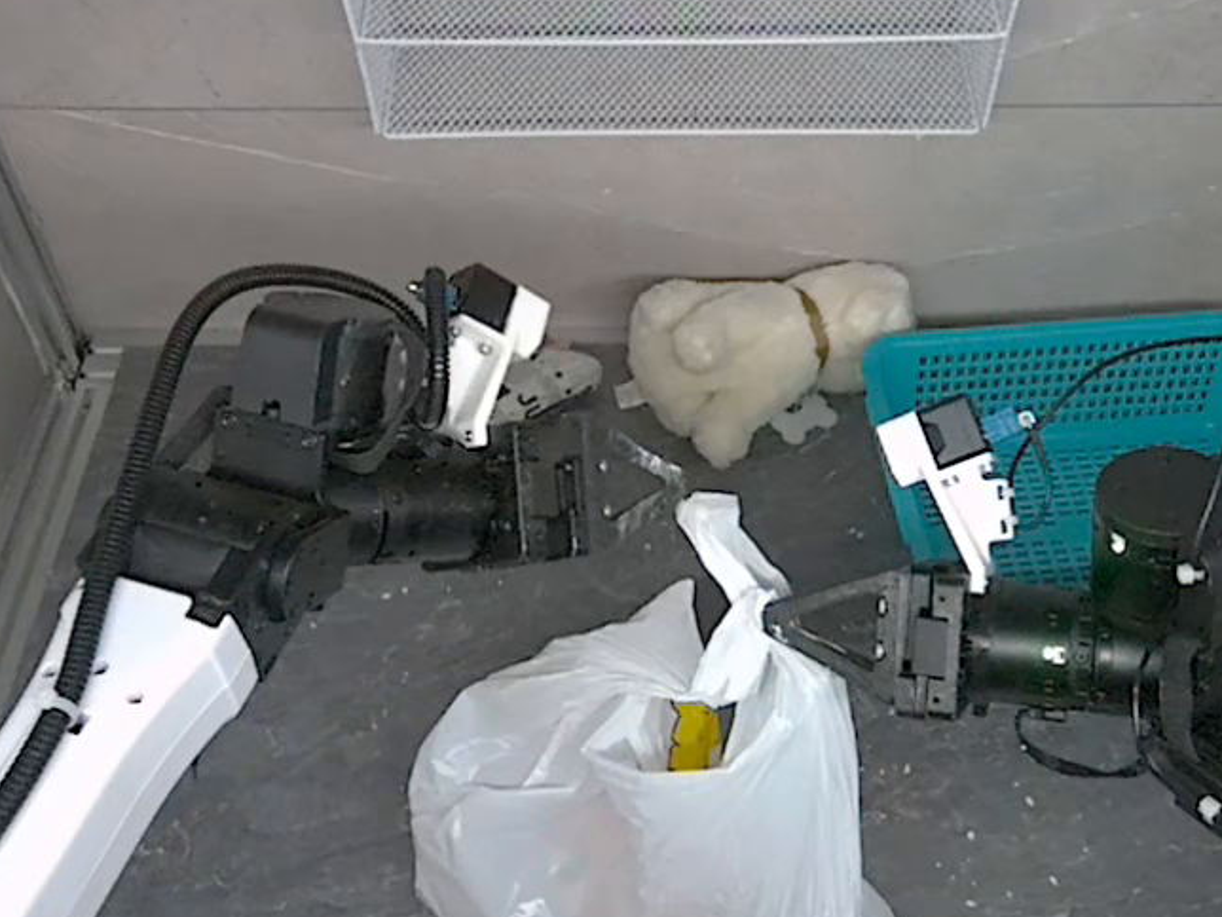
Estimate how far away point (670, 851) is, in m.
0.711
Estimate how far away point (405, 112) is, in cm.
97.9
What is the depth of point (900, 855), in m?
0.931
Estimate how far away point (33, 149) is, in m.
1.120
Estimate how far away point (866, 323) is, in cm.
111.0
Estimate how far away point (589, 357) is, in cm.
117.8
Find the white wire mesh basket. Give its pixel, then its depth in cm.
(740, 31), 95.7 cm
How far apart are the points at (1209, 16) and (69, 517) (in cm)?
96.9
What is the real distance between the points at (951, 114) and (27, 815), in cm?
75.1
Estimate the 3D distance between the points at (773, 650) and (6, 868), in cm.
36.2
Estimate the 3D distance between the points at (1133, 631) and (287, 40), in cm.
75.5
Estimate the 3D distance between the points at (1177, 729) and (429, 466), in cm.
34.7
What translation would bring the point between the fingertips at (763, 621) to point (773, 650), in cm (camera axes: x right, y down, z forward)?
0.5, 1.5, 0.3
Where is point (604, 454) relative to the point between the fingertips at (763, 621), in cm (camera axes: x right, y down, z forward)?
-7.8, -8.2, -3.1
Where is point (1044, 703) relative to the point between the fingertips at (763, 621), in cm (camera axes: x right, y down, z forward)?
12.4, 3.1, -5.4
